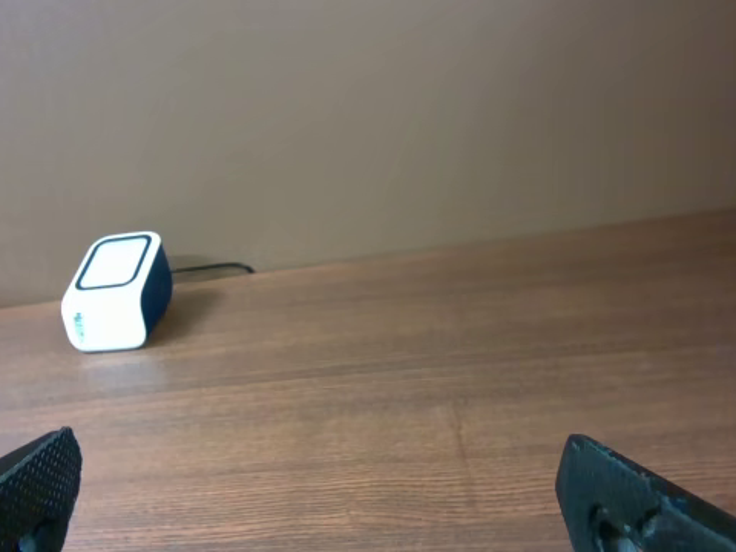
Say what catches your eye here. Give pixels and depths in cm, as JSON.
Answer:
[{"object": "scanner", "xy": [115, 290], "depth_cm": 48.4}]

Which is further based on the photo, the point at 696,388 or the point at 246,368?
the point at 246,368

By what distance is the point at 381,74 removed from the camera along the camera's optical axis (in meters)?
0.54

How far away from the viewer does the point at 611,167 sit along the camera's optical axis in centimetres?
61.3

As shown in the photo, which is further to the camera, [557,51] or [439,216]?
[439,216]

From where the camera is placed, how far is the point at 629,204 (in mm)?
637

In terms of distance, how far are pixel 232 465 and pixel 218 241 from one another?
0.34 metres

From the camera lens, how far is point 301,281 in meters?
0.60

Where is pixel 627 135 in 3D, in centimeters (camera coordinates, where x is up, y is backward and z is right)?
(16.1, -59.8, 29.5)

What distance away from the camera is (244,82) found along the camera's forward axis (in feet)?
1.75

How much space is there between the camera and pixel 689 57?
0.56 meters

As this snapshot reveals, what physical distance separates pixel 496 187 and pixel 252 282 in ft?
1.04

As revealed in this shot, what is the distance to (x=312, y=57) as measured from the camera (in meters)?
0.53

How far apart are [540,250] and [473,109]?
182mm

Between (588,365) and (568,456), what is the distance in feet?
1.12

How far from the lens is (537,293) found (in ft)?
1.69

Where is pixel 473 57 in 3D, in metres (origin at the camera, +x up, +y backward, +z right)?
(0.235, -0.544, 0.111)
